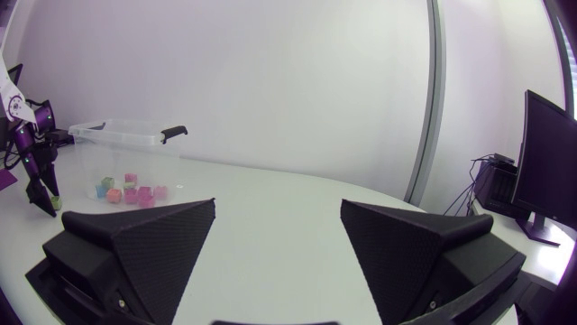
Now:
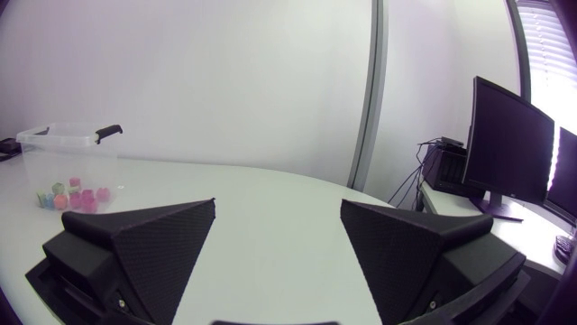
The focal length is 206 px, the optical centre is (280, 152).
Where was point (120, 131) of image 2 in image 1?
[185, 132]
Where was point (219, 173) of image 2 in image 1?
[280, 179]
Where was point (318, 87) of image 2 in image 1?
[380, 97]
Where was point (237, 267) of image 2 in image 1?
[297, 275]
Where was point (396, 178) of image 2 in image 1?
[449, 194]
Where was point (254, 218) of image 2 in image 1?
[316, 227]
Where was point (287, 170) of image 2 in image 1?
[346, 180]
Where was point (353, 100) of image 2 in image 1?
[413, 112]
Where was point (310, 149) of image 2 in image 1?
[370, 160]
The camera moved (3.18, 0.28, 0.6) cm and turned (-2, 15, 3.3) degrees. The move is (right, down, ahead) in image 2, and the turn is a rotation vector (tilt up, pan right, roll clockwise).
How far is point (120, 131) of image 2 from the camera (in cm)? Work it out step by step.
Same point in image 1: (185, 132)
Lens distortion: too large to triangulate
Depth ≈ 34.8 cm
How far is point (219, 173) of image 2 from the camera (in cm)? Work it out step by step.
Same point in image 1: (280, 179)
Lens distortion: small
Without the rotation = (280, 179) rotated by (2, -15, -3.3) degrees = (226, 174)
Parallax in x = 226 - 219 = 7 px, too small to triangulate
Depth ≈ 68.5 cm
